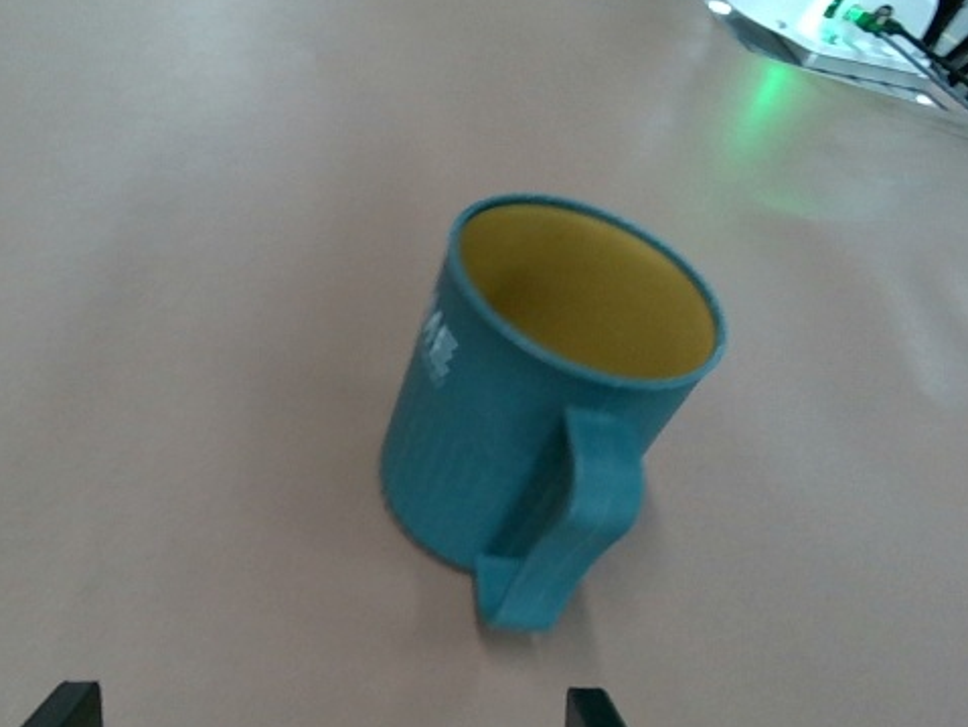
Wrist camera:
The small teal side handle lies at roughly 21.5 cm from the camera.
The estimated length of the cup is 12.1 cm.
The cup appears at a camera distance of 26.4 cm.
